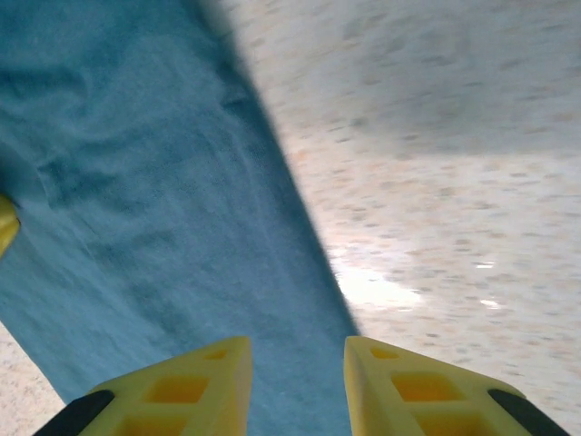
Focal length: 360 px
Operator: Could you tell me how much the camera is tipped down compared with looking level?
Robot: ~64°
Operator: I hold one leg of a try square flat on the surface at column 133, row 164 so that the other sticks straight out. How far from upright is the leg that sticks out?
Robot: ~4°
